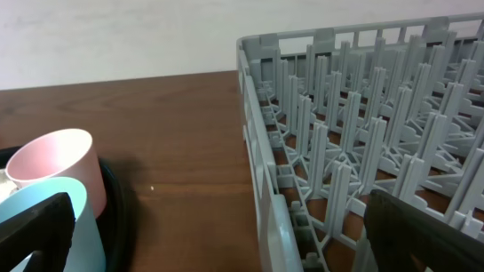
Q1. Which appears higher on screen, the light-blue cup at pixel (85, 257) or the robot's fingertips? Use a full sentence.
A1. In the photo, the robot's fingertips appear higher than the light-blue cup at pixel (85, 257).

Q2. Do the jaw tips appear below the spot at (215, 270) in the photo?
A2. No.

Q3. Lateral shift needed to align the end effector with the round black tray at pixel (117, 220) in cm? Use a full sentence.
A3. The left/right gap between the gripper fingers and the round black tray measures 10 cm left.

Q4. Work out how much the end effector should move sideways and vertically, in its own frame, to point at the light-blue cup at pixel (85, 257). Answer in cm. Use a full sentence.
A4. The in-plane displacement from the gripper axis to the light-blue cup at pixel (85, 257) amounts to 10 cm left and 12 cm down.

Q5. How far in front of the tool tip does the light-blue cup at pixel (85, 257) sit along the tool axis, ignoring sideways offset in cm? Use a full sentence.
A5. In the pointing direction, the distance still to close between the jaws and the light-blue cup at pixel (85, 257) is 8 cm.

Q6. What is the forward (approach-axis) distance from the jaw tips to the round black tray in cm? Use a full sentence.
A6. The forward distance from the fingertips along the approach axis to the round black tray is 14 cm.

